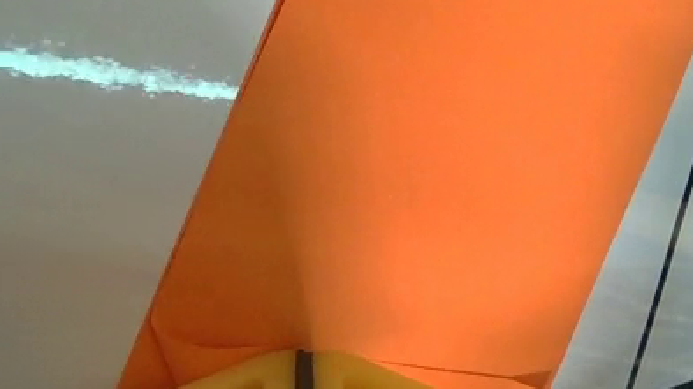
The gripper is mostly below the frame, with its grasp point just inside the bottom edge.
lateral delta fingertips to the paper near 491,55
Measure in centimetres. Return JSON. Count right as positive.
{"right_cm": 2.8}

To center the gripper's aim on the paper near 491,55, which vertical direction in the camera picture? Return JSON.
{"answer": "up"}

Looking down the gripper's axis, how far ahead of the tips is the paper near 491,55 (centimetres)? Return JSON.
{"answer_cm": 3.0}

